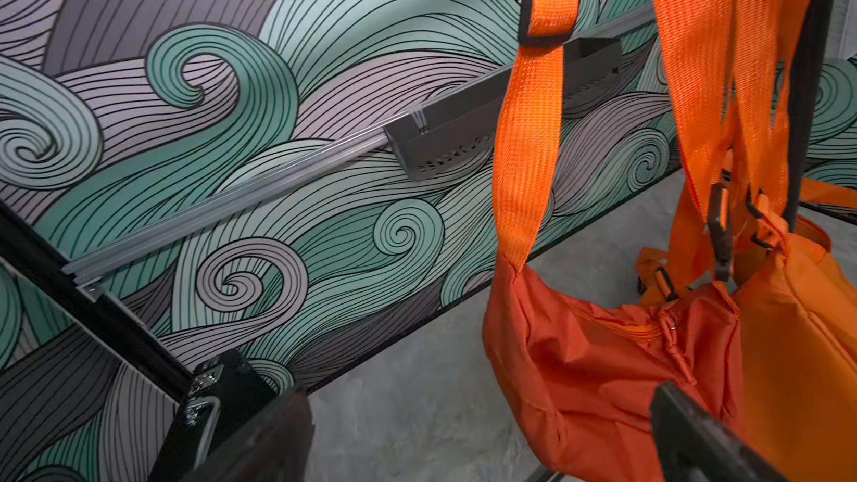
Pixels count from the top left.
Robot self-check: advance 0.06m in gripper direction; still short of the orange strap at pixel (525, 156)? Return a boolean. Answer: True
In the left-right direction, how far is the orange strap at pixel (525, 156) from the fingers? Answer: Around 0.028m right.
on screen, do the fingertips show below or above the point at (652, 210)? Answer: The fingertips appear below the point at (652, 210) in the shot.
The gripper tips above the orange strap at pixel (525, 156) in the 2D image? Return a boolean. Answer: False.
